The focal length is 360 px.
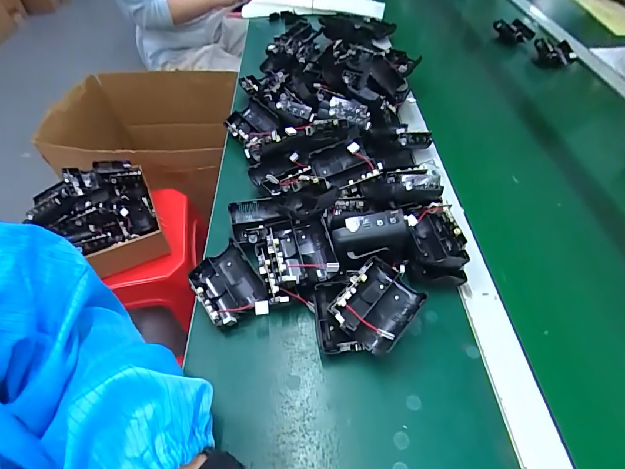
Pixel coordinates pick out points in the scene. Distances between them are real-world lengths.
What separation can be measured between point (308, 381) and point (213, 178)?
74.1cm

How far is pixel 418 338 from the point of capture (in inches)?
14.68

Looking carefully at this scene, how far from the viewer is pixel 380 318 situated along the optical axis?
13.68 inches

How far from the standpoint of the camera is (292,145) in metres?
0.528

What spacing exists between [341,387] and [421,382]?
7.7 centimetres

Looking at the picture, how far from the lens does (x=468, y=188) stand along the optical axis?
2.793 feet

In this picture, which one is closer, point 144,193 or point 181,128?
point 144,193

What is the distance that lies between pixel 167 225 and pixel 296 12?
0.665 meters

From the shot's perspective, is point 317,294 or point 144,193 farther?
point 144,193

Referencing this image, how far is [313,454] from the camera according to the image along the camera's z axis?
1.007ft

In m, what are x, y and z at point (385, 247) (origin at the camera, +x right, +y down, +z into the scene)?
(0.078, 0.014, 0.380)

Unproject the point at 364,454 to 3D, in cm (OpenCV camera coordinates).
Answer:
(4.5, 18.9, 30.7)

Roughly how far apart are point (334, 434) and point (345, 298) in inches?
4.70

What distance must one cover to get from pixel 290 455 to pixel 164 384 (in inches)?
5.51

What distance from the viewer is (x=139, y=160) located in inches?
37.23

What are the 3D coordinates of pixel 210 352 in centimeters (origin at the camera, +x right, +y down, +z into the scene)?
(-10.5, 12.2, 37.3)

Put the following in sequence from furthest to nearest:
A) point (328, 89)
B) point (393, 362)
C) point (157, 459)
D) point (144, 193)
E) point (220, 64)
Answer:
point (220, 64)
point (144, 193)
point (328, 89)
point (393, 362)
point (157, 459)

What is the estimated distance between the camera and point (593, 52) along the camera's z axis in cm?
77.6

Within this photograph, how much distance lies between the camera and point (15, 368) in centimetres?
24.5

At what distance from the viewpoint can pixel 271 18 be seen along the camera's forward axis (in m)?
1.001

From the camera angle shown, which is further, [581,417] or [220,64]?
[220,64]

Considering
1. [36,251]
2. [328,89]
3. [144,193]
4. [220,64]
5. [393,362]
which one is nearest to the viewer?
[36,251]

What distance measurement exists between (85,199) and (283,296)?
1.949 feet
